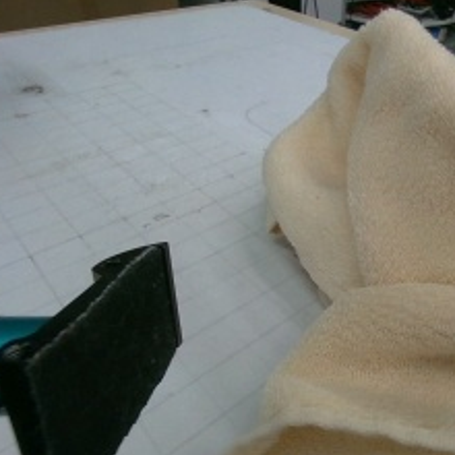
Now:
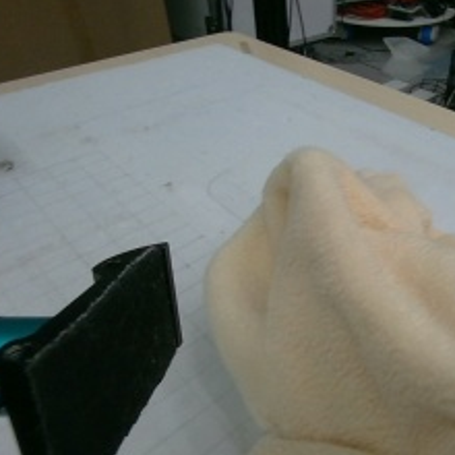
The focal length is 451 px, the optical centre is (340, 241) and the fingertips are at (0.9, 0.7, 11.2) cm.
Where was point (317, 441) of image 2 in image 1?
[410, 282]
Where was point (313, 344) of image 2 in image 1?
[407, 185]
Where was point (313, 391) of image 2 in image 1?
[406, 234]
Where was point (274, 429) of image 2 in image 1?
[355, 283]
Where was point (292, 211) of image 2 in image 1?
[379, 61]
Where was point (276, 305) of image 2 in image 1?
[359, 156]
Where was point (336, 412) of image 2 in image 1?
[432, 253]
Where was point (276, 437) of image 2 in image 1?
[357, 287]
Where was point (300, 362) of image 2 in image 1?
[391, 207]
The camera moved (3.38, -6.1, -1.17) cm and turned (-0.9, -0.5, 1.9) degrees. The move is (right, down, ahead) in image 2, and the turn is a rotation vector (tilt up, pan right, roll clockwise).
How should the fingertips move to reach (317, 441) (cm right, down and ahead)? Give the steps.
Same point in image 1: (410, 282)
Lens distortion: small
Without the rotation = (410, 282) rotated by (0.9, 0.5, -1.9) degrees = (415, 273)
Disparity in y = 273 − 441 = -168 px
Pixels from centre = 273 − 241 = 32 px
Depth = (focal length × move down − pixels from centre × move ahead) / disparity = (451 × (-6.1) − 32 × (-1.17)) / (-168) = (-2751.1 − (-37.44)) / (-168) = -2713.66 / (-168) = 16.2 cm
Right of the camera = (x − centre x) × depth / focal length = (317 − 340) × 16.2 / 451 = -0.8 cm
Down from the camera = (y − centre y) × depth / focal length = (441 − 241) × 16.2 / 451 = 7.2 cm
From the fingertips = (right, down, depth) − fingertips = (-0.8, 7.2, 16.2) − (0.9, 0.7, 11.2) = (-1.7, 6.5, 5.0) cm
Between the fingers? no
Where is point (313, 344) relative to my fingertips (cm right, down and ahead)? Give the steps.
Same point in image 1: (407, 185)
Lens distortion: small
Without the rotation = (407, 185) rotated by (0.9, 0.5, -1.9) degrees = (409, 175)
Disparity in y = 175 − 344 = -169 px
Pixels from centre = 175 − 241 = -66 px
Depth = (focal length × move down − pixels from centre × move ahead) / disparity = (451 × (-6.1) − (-66) × (-1.17)) / (-169) = (-2751.1 − 77.22) / (-169) = -2828.32 / (-169) = 16.7 cm
Right of the camera = (x − centre x) × depth / focal length = (313 − 340) × 16.7 / 451 = -1.0 cm
Down from the camera = (y − centre y) × depth / focal length = (344 − 241) × 16.7 / 451 = 3.8 cm
From the fingertips = (right, down, depth) − fingertips = (-1.0, 3.8, 16.7) − (0.9, 0.7, 11.2) = (-1.9, 3.1, 5.5) cm
Between the fingers? no
